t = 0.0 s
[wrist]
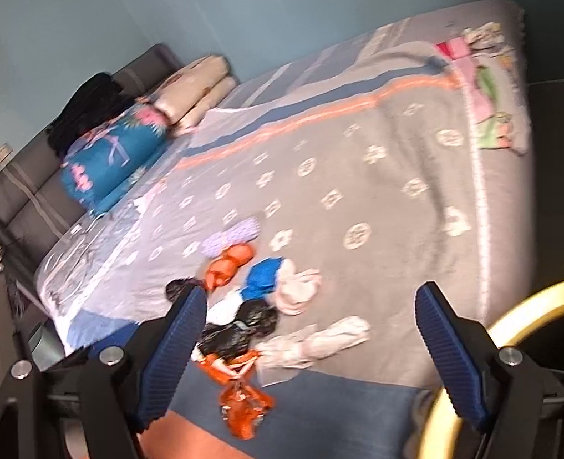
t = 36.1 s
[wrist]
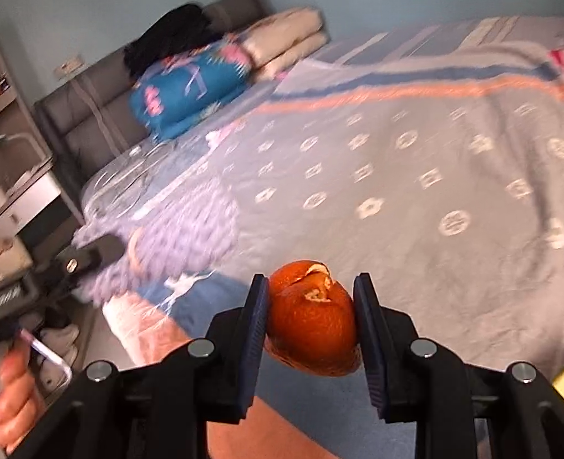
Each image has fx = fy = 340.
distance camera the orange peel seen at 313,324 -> 11.1 centimetres.
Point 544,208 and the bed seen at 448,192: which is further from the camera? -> The bed seen at 448,192.
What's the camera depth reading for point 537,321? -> 28.4 centimetres.
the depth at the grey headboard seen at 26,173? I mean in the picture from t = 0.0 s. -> 172.3 centimetres.
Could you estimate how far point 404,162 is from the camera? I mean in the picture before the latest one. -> 55.6 centimetres.
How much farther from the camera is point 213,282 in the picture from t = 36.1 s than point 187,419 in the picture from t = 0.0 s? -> 18.8 centimetres.
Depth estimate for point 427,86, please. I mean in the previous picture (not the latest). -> 63.9 centimetres.
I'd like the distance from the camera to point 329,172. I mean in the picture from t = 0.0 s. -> 67.5 centimetres.
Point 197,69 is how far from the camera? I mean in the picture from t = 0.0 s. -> 203.1 centimetres.
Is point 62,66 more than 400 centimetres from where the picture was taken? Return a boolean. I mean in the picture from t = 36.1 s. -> False
